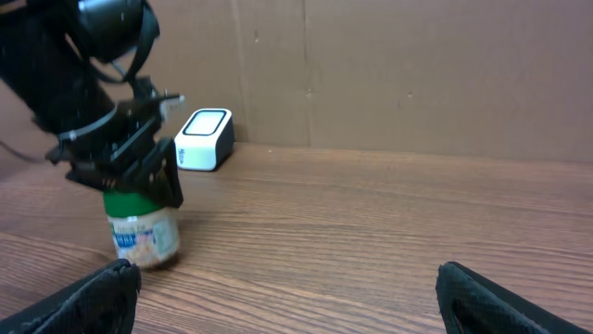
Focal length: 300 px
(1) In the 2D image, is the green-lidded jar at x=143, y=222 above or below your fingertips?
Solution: above
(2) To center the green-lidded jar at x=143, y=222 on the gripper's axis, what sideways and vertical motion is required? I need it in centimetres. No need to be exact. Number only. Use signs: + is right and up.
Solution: -16, -11
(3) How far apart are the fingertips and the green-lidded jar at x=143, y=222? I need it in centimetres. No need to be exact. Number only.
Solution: 26
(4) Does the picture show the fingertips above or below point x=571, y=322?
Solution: above
